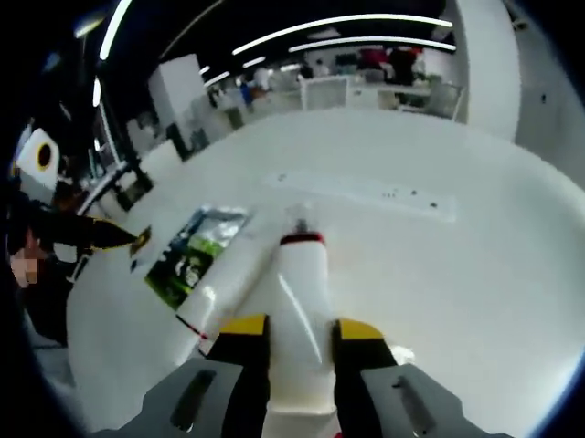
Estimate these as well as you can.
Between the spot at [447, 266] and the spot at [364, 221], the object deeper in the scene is the spot at [364, 221].
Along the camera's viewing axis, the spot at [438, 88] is 109 cm out.
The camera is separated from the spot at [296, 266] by 13 cm.
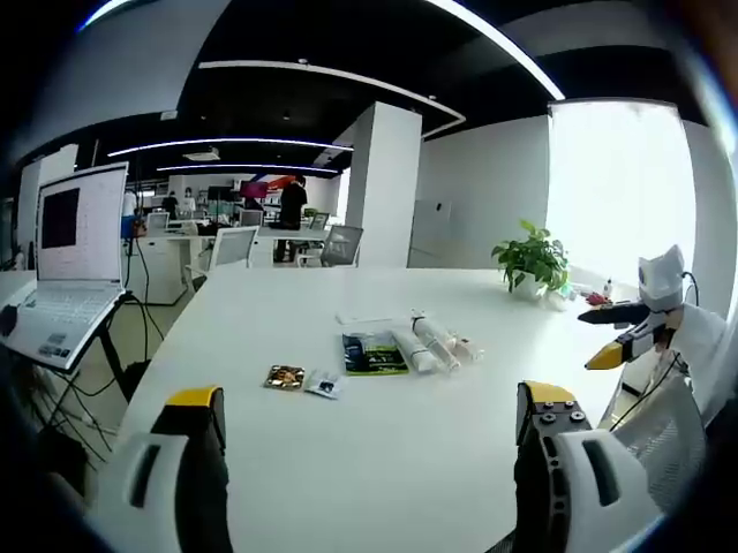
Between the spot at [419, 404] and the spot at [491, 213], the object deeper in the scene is the spot at [491, 213].
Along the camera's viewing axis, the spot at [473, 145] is 291 cm out.
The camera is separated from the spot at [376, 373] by 42 cm.
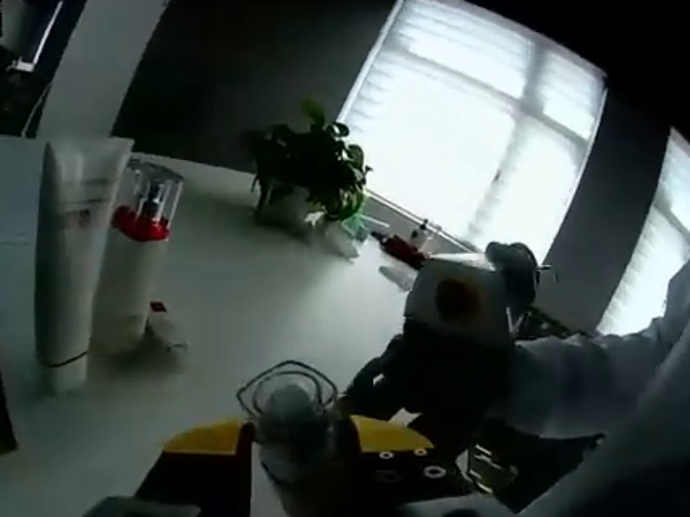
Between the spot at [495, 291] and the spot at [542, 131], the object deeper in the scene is the spot at [542, 131].
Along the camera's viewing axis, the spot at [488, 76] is 207 cm out.
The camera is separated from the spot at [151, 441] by 19 cm.
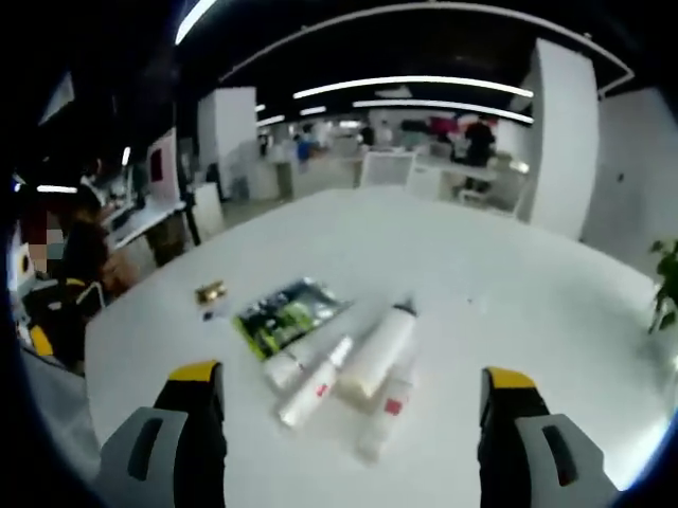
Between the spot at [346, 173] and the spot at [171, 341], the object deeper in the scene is the spot at [346, 173].
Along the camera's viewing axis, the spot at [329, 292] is 38 cm out.
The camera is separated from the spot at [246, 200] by 370 cm.
